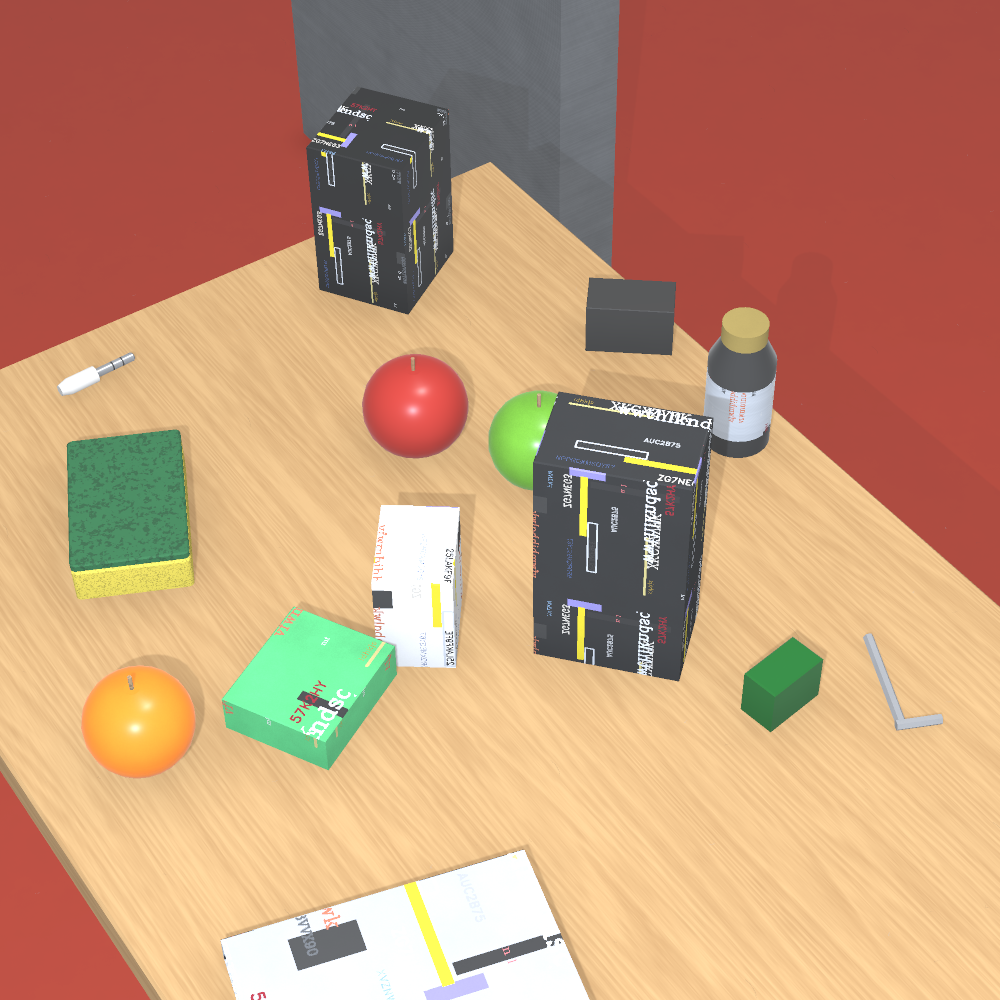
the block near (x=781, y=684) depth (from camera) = 1.3 m
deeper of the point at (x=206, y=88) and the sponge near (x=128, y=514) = the point at (x=206, y=88)
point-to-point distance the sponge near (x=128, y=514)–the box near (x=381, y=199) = 0.3 m
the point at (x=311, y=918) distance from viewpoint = 1.2 m
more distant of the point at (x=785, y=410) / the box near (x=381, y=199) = the point at (x=785, y=410)
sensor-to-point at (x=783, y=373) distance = 2.8 m
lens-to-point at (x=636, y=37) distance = 3.4 m
